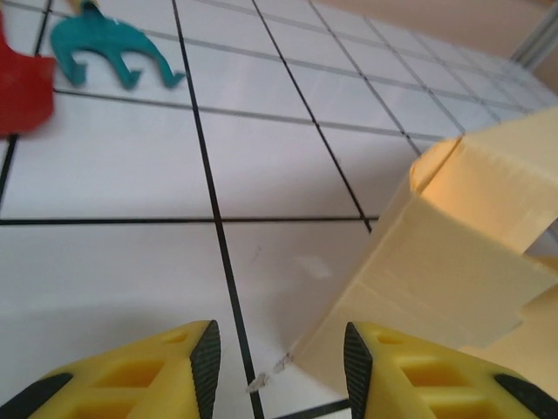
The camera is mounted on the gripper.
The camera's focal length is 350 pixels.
Which direction and how far sideways to align the fingertips with the paper box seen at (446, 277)? (Unit: cm) Round it. Reply in plain English. -> Should be 4 cm to the right.
At what distance from the camera does the paper box appear? (Unit: cm) Round it. Reply in plain English. -> Maybe 9 cm.
